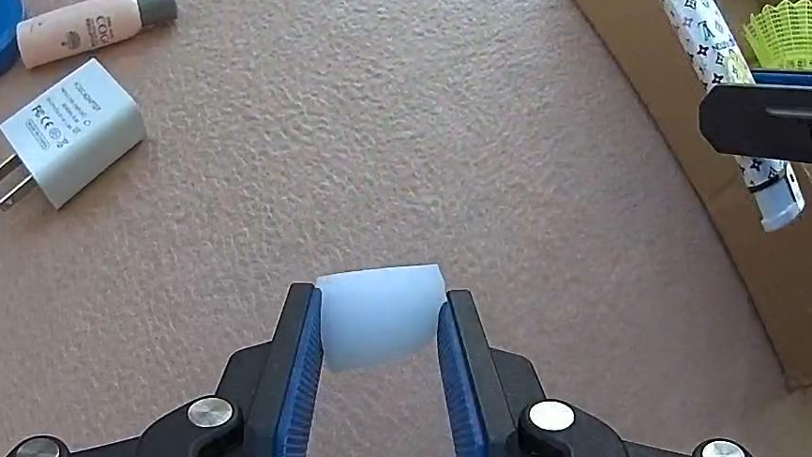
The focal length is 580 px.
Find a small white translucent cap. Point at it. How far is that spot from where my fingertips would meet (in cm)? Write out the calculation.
Where the fingertips would meet: at (380, 304), depth ≈ 13.1 cm
Small white translucent cap: at (379, 317), depth ≈ 11.8 cm
Forward = object depth - fingertip depth = 11.8 - 13.1 = -1.3 cm
Right of the fingertips ≈ 0.0 cm
Down from the fingertips ≈ -0.1 cm
Total distance = √(forward² + right² + down²) = √((-1.3)² + 0.0² + (-0.1)²) = 1.3 cm
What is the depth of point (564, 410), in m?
0.07
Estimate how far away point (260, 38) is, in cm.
24.6
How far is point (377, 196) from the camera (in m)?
0.22
